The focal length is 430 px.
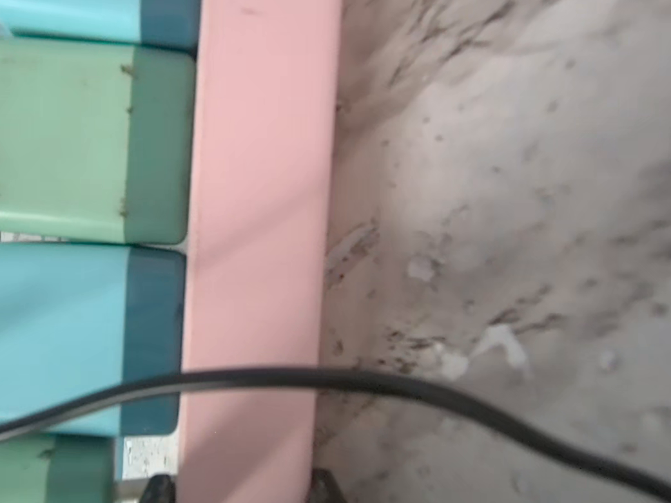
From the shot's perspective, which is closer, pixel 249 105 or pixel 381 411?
pixel 249 105

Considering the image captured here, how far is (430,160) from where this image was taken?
0.10 m

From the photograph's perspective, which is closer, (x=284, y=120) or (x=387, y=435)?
(x=284, y=120)

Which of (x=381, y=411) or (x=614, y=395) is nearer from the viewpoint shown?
(x=614, y=395)

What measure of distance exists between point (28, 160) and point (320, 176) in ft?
0.19

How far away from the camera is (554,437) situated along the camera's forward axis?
82 millimetres

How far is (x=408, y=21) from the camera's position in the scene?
9.8 centimetres

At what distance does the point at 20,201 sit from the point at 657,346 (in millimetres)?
108

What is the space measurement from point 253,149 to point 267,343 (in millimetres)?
32

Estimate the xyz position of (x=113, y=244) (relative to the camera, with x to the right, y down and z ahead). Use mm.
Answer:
(-45, -1, 80)

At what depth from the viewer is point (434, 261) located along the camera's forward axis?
3.68 inches

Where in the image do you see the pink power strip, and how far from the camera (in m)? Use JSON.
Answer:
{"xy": [262, 170], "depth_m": 0.075}

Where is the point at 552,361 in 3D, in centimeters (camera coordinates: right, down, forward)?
(3.4, 1.7, 8.2)

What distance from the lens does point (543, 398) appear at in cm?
8.3

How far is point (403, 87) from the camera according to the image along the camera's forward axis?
98mm

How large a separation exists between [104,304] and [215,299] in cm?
2.4

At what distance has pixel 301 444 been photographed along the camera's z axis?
8.0cm

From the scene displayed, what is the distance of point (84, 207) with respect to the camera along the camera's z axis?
0.249ft
